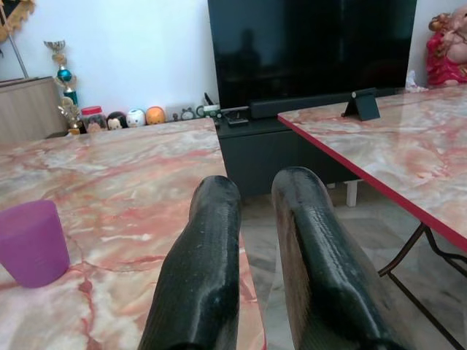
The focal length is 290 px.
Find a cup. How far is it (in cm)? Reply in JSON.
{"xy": [31, 243], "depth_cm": 28.9}
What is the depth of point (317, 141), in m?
0.67
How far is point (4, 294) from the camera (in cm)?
31.4
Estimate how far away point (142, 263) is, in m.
0.34
